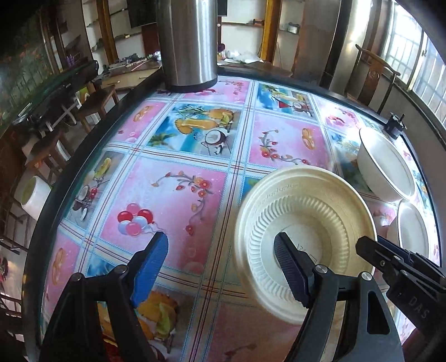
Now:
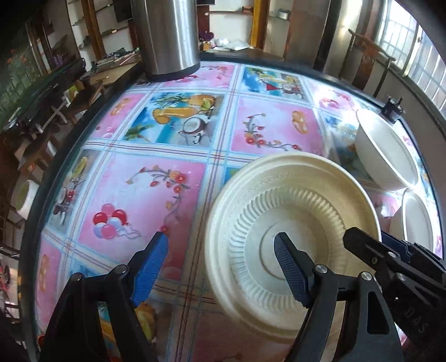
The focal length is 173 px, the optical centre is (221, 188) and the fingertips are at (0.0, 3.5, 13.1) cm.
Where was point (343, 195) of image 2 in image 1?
[345, 204]
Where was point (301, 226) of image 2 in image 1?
[309, 230]
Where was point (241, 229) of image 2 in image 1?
[258, 230]
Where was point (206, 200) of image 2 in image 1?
[227, 204]
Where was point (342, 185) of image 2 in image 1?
[345, 196]
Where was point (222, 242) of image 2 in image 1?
[242, 241]
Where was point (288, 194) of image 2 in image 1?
[298, 201]
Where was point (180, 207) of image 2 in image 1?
[204, 210]
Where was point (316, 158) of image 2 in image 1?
[323, 171]
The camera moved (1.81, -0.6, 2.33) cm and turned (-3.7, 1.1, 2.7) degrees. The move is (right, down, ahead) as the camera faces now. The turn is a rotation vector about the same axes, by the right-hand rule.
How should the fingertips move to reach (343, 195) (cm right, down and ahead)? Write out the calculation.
Match in image 1: (345, 204)
Lens distortion: too large to triangulate
Estimated depth ~ 12.6 cm
Right of the camera ~ 10.8 cm
Down from the camera ~ 0.6 cm
Offset = (right, down, depth) - fingertips = (10.8, 0.6, 12.6) - (0.0, 3.5, 13.1) = (10.8, -2.9, -0.5) cm
Between the fingers? no
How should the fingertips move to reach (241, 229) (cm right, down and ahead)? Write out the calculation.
Match in image 1: (258, 230)
Lens distortion: too large to triangulate
Estimated depth ~ 14.2 cm
Right of the camera = (x - centre x) * depth / focal length = (241 - 221) * 14.2 / 173 = 1.6 cm
Down from the camera = (y - centre y) * depth / focal length = (229 - 188) * 14.2 / 173 = 3.4 cm
Offset = (right, down, depth) - fingertips = (1.6, 3.4, 14.2) - (0.0, 3.5, 13.1) = (1.6, -0.1, 1.1) cm
Between the fingers? maybe
